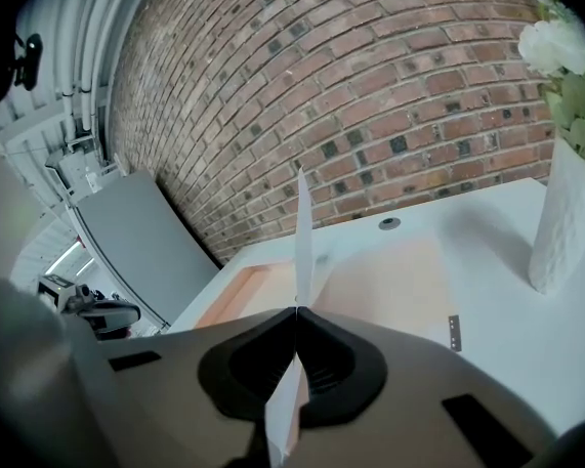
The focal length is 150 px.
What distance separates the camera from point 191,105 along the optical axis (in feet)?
1.558

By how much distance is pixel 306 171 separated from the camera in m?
0.478

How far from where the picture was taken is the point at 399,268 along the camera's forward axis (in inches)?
9.82

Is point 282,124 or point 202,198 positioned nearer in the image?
point 282,124

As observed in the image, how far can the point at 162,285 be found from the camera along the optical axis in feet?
2.388

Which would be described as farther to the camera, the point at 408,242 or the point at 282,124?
the point at 282,124

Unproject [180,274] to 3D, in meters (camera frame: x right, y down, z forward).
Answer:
(-0.696, 0.254, 0.835)

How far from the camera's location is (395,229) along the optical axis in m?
0.338

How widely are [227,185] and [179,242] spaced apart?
0.563 meters

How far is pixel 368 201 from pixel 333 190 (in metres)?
0.115

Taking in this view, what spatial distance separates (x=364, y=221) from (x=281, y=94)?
0.456 metres

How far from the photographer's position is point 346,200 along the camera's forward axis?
0.477m

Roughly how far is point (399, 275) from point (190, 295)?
108.0cm

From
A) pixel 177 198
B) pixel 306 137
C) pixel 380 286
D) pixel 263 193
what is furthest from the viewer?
pixel 177 198

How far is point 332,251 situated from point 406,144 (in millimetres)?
350

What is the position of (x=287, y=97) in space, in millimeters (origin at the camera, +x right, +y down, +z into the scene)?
(-18, -391, 360)

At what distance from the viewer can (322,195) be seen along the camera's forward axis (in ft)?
1.649

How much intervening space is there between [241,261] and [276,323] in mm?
657

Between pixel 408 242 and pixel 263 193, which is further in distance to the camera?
pixel 263 193

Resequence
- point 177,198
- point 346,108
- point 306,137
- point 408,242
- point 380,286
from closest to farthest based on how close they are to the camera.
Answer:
point 380,286
point 408,242
point 346,108
point 306,137
point 177,198

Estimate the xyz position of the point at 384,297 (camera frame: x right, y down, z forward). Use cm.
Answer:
(15.1, 10.5, 22.0)

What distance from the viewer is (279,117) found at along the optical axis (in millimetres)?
405

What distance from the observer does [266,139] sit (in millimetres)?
463
